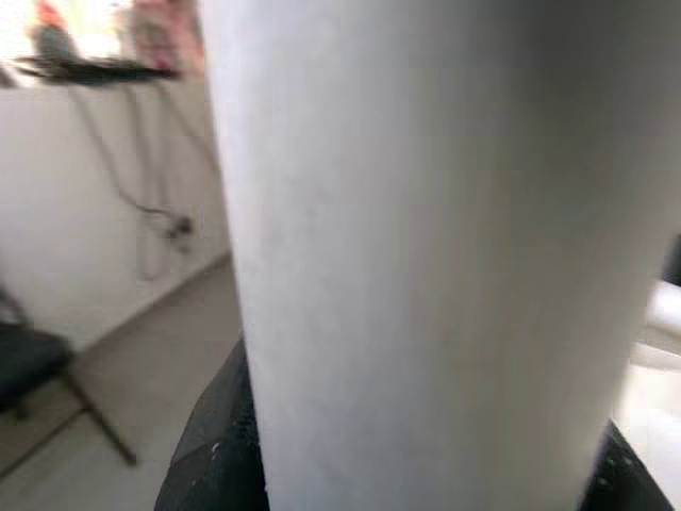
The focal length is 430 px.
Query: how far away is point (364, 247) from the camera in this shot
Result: around 5.2cm
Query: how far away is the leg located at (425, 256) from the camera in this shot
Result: around 5.1cm
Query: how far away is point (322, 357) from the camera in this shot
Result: around 5.7cm
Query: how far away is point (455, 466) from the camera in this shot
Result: around 5.9cm
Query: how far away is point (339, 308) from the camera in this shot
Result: around 5.4cm
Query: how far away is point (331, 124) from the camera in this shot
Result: around 5.0cm
